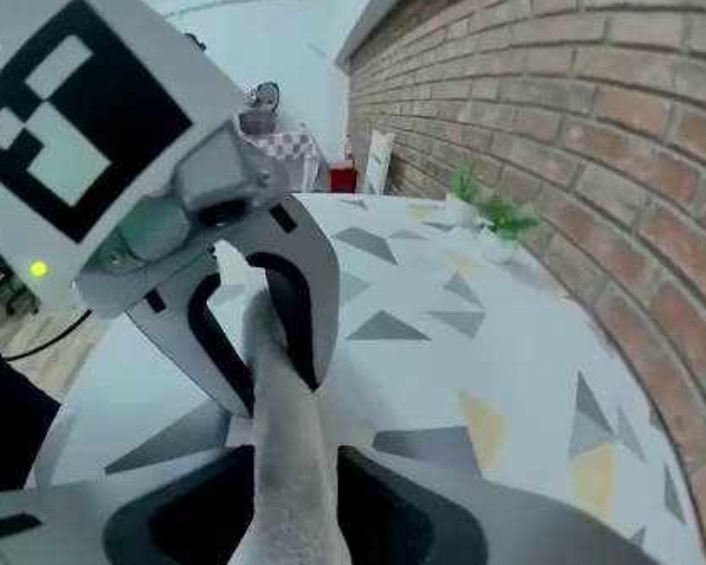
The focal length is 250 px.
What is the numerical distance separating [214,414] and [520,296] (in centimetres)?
37.4

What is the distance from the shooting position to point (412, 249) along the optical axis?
1.258ft

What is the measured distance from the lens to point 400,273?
0.33 m

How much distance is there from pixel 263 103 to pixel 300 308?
266.2 centimetres

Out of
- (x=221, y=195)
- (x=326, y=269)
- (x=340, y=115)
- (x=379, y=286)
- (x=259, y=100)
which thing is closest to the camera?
(x=221, y=195)

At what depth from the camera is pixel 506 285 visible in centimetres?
34.2

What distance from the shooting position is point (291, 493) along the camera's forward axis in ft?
0.28

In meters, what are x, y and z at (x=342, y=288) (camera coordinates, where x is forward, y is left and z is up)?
(0.283, 0.012, -0.006)

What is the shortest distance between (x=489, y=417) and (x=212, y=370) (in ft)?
0.66

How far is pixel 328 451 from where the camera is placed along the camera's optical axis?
138 millimetres

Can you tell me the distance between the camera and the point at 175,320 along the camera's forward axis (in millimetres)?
96

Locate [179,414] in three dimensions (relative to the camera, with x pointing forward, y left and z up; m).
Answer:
(0.136, 0.121, -0.091)

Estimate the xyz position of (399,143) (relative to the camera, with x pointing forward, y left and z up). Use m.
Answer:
(1.086, -0.213, 0.601)

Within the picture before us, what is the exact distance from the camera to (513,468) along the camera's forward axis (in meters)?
0.14

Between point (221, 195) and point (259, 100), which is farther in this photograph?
point (259, 100)

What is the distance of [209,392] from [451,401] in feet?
0.57

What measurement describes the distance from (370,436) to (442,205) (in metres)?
0.56

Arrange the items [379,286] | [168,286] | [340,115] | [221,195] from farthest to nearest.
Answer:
[340,115] > [379,286] > [168,286] > [221,195]

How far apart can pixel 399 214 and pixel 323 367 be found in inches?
16.49

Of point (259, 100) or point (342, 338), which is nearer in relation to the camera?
point (342, 338)

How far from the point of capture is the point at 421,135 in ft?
2.88

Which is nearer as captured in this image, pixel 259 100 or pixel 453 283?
pixel 453 283

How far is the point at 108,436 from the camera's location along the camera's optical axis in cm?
10.6
